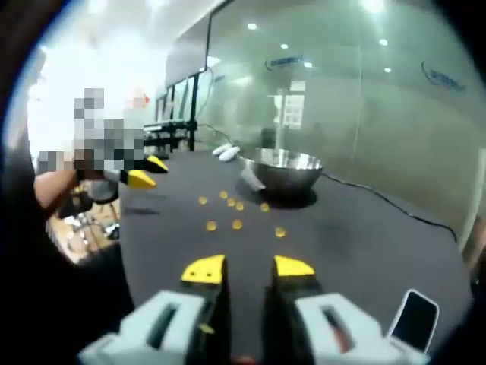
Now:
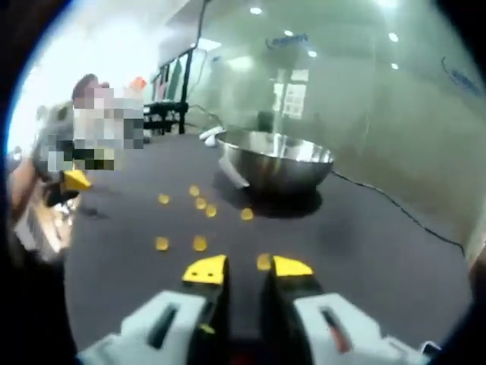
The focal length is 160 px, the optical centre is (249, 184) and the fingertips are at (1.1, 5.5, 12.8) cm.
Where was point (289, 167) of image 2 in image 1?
[291, 174]
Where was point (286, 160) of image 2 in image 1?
[288, 169]
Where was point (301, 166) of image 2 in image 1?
[299, 172]
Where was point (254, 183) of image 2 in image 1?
[268, 186]
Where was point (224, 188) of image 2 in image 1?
[244, 192]
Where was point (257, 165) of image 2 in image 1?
[270, 174]
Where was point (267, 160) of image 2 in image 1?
[277, 170]
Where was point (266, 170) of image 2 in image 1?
[276, 177]
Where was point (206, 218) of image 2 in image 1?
[236, 212]
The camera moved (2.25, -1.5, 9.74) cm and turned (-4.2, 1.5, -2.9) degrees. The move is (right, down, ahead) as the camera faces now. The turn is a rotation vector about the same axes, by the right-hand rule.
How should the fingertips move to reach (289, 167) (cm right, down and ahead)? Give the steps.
Match in image 1: (291, 174)
Lens distortion: small
Corrected for the turn = (291, 174) rotated by (4.2, -1.5, 2.9) degrees = (288, 164)
Shift in y = 164 - 167 = -3 px, too small to triangulate
Estimated depth ~ 17.3 cm
Right of the camera ~ 4.5 cm
Down from the camera ~ -1.8 cm
From the fingertips = (right, down, depth) - fingertips = (4.5, -1.8, 17.3) - (1.1, 5.5, 12.8) = (3.4, -7.3, 4.5) cm
Between the fingers? no
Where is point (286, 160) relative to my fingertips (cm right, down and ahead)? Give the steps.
Match in image 1: (288, 169)
Lens distortion: small
Corrected for the turn = (288, 169) rotated by (4.2, -1.5, 2.9) degrees = (285, 159)
Shift in x = 285 - 286 = -1 px, too small to triangulate
Estimated depth ~ 16.8 cm
Right of the camera ~ 4.1 cm
Down from the camera ~ -2.5 cm
From the fingertips = (right, down, depth) - fingertips = (4.1, -2.5, 16.8) - (1.1, 5.5, 12.8) = (3.0, -8.0, 4.0) cm
Between the fingers? no
